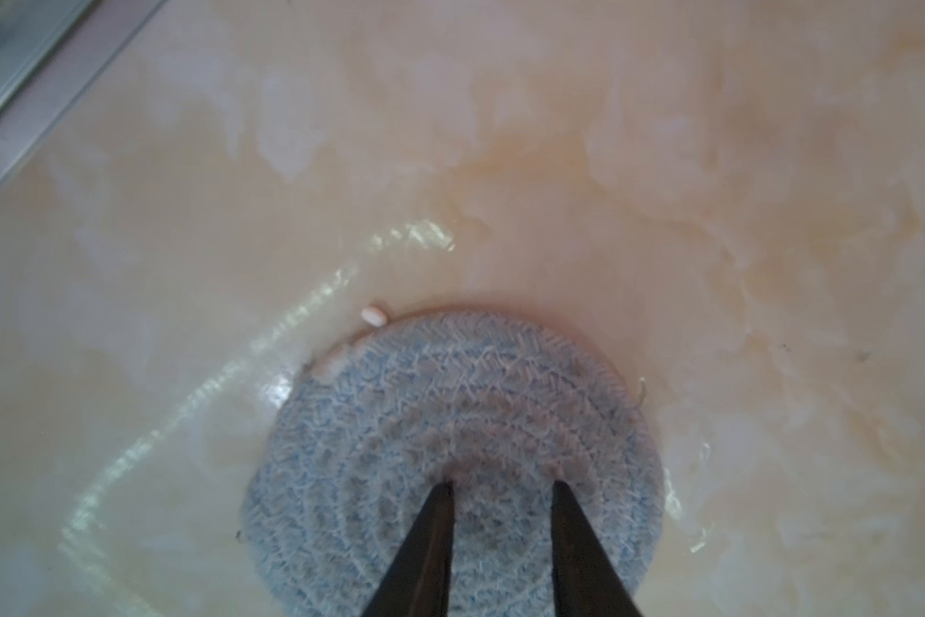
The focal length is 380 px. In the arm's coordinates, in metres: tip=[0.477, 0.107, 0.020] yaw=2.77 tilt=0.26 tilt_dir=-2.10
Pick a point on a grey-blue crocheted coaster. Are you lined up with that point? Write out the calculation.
Grey-blue crocheted coaster: pixel (469, 398)
Spot straight below the gripper: (502, 493)
Offset right in the picture ≈ -0.009 m
Offset up in the picture ≈ 0.025 m
Picture right, in the arm's axes = (cos(yaw), sin(yaw)) = (cos(2.77), sin(2.77)) = (-0.932, 0.363)
Picture up, in the arm's axes = (-sin(yaw), cos(yaw)) = (-0.363, -0.932)
Move = offset right × picture right + offset up × picture up = -0.009 × (-0.932, 0.363) + 0.025 × (-0.363, -0.932) = (-0.001, -0.027) m
Target = tip + move = (0.477, 0.107) + (-0.001, -0.027) = (0.476, 0.080) m
Distance to move = √((-0.001)² + (-0.027)²) = 0.027 m
Lined up (within 0.02 m)? 0.027 ≥ 0.02, so no
